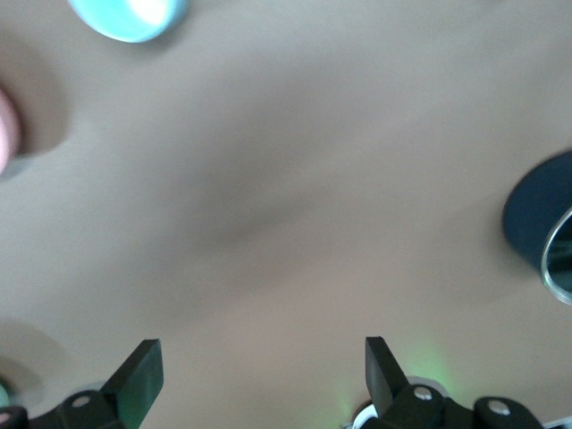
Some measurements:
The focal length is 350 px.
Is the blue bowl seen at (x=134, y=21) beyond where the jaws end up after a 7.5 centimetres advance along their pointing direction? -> yep
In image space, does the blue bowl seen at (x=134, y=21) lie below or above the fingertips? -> above
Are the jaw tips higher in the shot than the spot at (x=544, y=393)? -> yep
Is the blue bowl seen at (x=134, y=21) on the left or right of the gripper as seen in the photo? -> left
